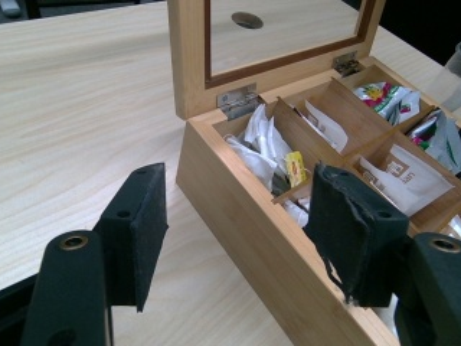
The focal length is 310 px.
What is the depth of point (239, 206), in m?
0.198
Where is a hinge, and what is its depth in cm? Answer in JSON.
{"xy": [236, 101], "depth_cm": 23.3}
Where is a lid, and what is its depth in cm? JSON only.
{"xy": [248, 42], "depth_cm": 43.2}
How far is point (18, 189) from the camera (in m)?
0.236
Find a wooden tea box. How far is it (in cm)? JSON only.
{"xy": [280, 58], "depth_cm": 25.0}
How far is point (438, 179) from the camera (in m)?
0.230
